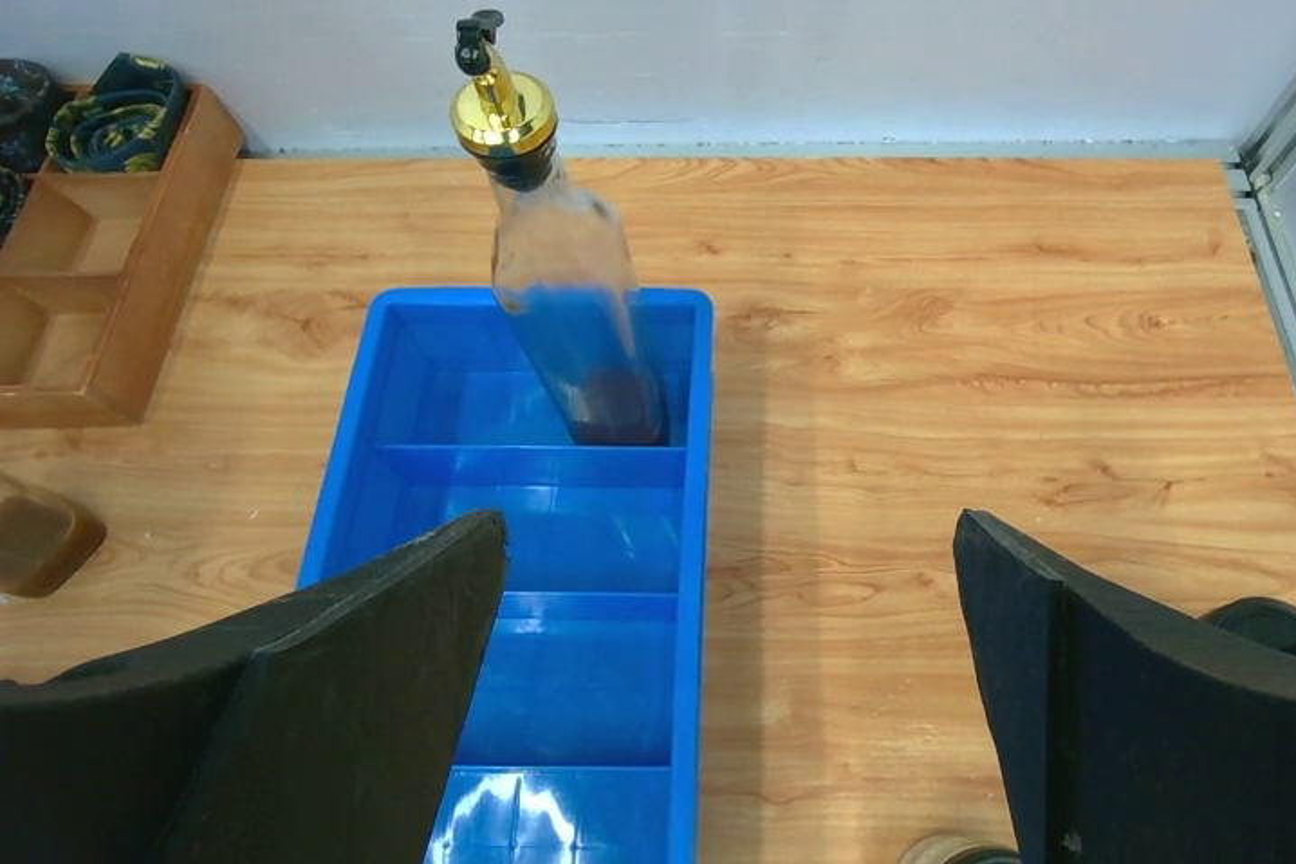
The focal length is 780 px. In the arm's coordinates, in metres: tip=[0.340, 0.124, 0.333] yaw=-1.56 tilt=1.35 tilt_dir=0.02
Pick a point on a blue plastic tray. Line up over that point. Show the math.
Blue plastic tray: pixel (571, 789)
Spot straight below the gripper: (758, 731)
Gap right in the picture: about -0.099 m
Gap up in the picture: about -0.030 m
Picture right, in the arm's axes = (cos(yaw), sin(yaw)) = (cos(-1.56), sin(-1.56)) = (0.011, -1.000)
Picture up, in the arm's axes = (-sin(yaw), cos(yaw)) = (1.000, 0.011)
Move = gap right * picture right + gap up * picture up = -0.099 * (0.011, -1.000) + (-0.030) * (1.000, 0.011) = (-0.031, 0.099) m
New position = tip + move = (0.340, 0.124) + (-0.031, 0.099) = (0.309, 0.223) m
Distance to move = sqrt((-0.031)^2 + 0.099^2) = 0.104 m
Already lined up (within 0.02 m)? 0.104 >= 0.02, so no
